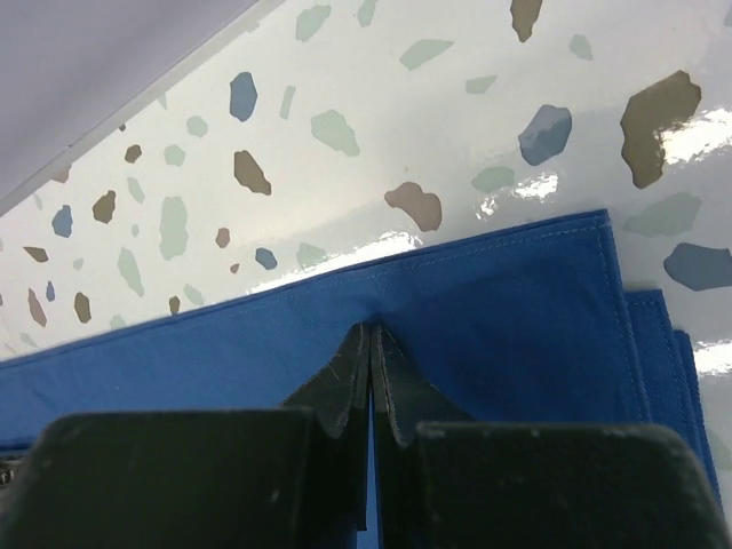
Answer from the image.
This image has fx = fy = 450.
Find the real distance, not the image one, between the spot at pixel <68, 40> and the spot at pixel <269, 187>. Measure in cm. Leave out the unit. 8
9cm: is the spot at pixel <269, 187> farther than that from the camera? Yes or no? Yes.
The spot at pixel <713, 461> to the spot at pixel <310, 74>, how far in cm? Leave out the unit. 16
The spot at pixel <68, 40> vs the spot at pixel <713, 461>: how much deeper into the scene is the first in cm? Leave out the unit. 2
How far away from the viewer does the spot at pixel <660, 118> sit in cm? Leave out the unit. 11
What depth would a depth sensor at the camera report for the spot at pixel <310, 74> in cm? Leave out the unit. 14
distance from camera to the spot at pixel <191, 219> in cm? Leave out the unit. 18
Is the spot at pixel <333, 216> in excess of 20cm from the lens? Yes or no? No.
